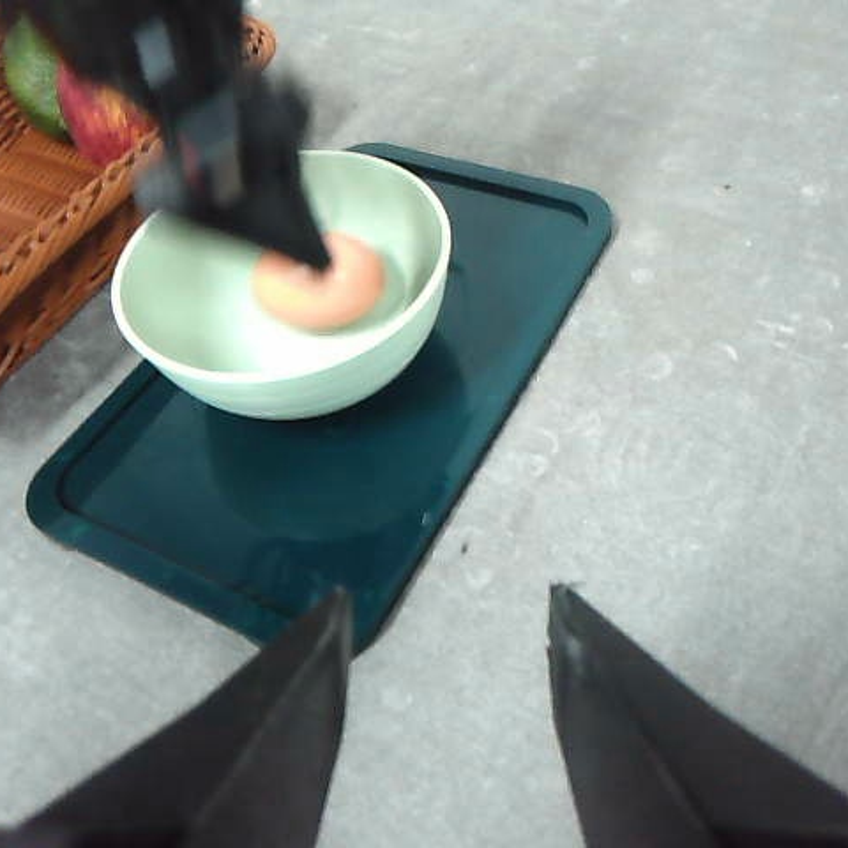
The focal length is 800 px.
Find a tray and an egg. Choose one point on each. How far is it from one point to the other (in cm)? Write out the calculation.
Tray: pixel (241, 516), depth ≈ 31.4 cm
Egg: pixel (308, 299), depth ≈ 33.7 cm
Difference across the image ≈ 9.2 cm
Depth difference = 33.7 − 31.4 = 2.3 cm
Straight-line distance = √(difference across the image² + depth difference²) = √(9.2² + 2.3²) = 9.5 cm
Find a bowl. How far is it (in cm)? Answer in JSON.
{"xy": [189, 313], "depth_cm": 34.3}
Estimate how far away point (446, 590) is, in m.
0.291
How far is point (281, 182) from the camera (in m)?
0.272
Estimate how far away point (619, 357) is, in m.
0.348
